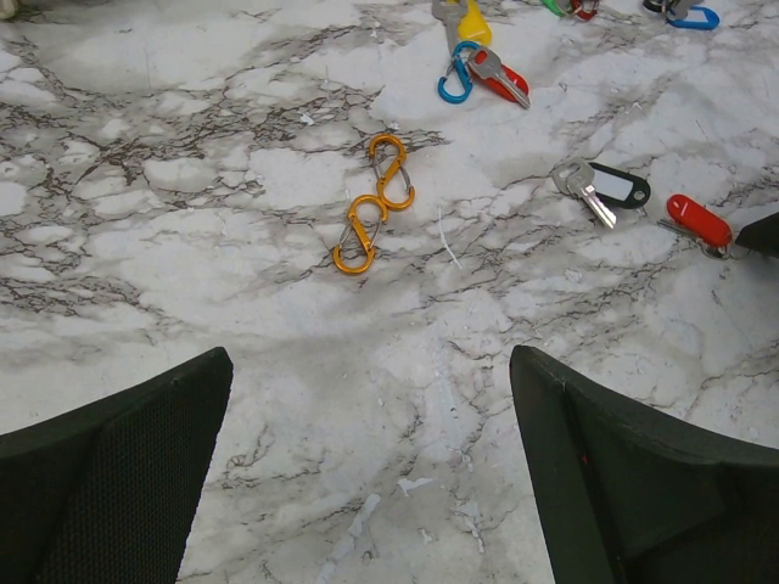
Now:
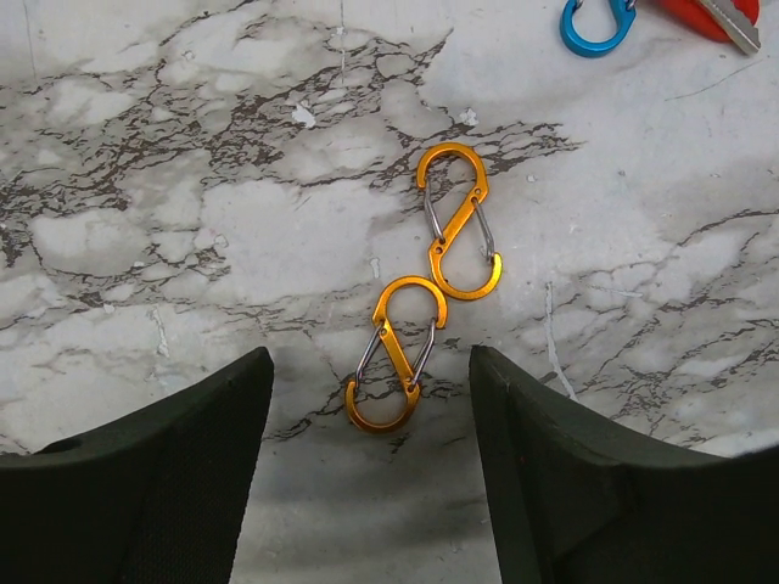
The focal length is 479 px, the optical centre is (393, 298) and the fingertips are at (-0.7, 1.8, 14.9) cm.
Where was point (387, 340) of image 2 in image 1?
[356, 225]
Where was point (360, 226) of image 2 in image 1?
[339, 173]
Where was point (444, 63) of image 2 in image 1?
[381, 100]
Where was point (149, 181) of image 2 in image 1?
[217, 145]
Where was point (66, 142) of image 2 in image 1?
[167, 123]
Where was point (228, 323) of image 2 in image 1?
[264, 219]
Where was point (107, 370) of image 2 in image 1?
[188, 243]
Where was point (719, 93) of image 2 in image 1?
[515, 123]
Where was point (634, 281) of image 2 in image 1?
[482, 205]
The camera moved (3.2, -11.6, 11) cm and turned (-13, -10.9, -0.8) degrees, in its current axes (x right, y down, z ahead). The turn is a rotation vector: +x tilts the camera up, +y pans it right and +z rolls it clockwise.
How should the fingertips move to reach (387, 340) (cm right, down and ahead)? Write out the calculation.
Same point in image 1: (356, 225)
Lens distortion: small
With the camera's turn undone = (356, 225) rotated by (13, 10.9, 0.8) degrees = (450, 107)
Parallax in y = 107 − 340 = -233 px
Pixels from centre = 107 − 298 = -191 px
Depth = (focal length × move down − pixels from centre × move ahead) ÷ parallax = (479 × (-11.6) − (-191) × 11) ÷ (-233) = (-5556.4 − (-2101)) ÷ (-233) = -3455.4 ÷ (-233) = 14.8 cm
Right of the camera = (x − centre x) × depth ÷ focal length = (387 − 393) × 14.8 ÷ 479 = -0.2 cm
Down from the camera = (y − centre y) × depth ÷ focal length = (340 − 298) × 14.8 ÷ 479 = 1.3 cm
Offset = (right, down, depth) − fingertips = (-0.2, 1.3, 14.8) − (-0.7, 1.8, 14.9) = (0.5, -0.5, -0.1) cm
Between the fingers? yes
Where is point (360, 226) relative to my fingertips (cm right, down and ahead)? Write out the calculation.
Same point in image 1: (339, 173)
Lens distortion: small
With the camera's turn undone = (339, 173) rotated by (13, 10.9, 0.8) degrees = (433, 47)
Parallax in y = 47 − 226 = -179 px
Pixels from centre = 47 − 298 = -251 px
Depth = (focal length × move down − pixels from centre × move ahead) ÷ parallax = (479 × (-11.6) − (-251) × 11) ÷ (-179) = (-5556.4 − (-2761)) ÷ (-179) = -2795.4 ÷ (-179) = 15.6 cm
Right of the camera = (x − centre x) × depth ÷ focal length = (360 − 393) × 15.6 ÷ 479 = -1.1 cm
Down from the camera = (y − centre y) × depth ÷ focal length = (226 − 298) × 15.6 ÷ 479 = -2.3 cm
Offset = (right, down, depth) − fingertips = (-1.1, -2.3, 15.6) − (-0.7, 1.8, 14.9) = (-0.4, -4.1, 0.7) cm
Between the fingers? no
